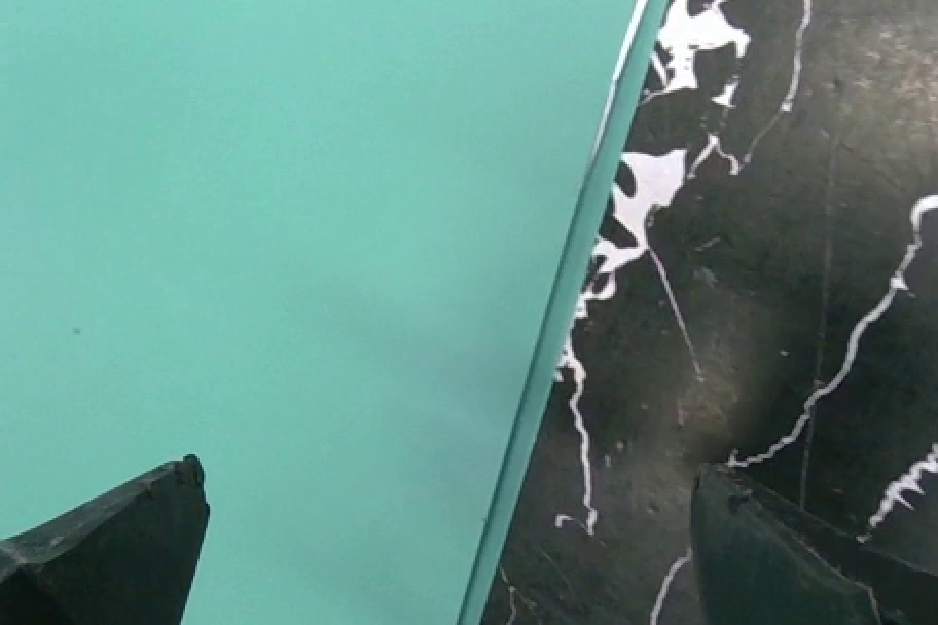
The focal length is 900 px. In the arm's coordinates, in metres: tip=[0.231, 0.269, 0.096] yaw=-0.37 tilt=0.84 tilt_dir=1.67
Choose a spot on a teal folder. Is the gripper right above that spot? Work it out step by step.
Teal folder: pixel (258, 91)
Where the gripper would land: (600, 404)
Gap right in the picture ≈ -0.097 m
Gap up in the picture ≈ 0.081 m
Picture right, in the arm's axes = (cos(yaw), sin(yaw)) = (cos(-0.37), sin(-0.37)) = (0.932, -0.362)
Picture up, in the arm's axes = (-sin(yaw), cos(yaw)) = (0.362, 0.932)
Move = gap right × picture right + gap up × picture up = -0.097 × (0.932, -0.362) + 0.081 × (0.362, 0.932) = (-0.061, 0.111) m
Goal = tip + move = (0.231, 0.269) + (-0.061, 0.111) = (0.170, 0.380) m
Length of the move = √((-0.061)² + 0.111²) = 0.127 m
Lined up (within 0.02 m)? 0.127 ≥ 0.02, so no
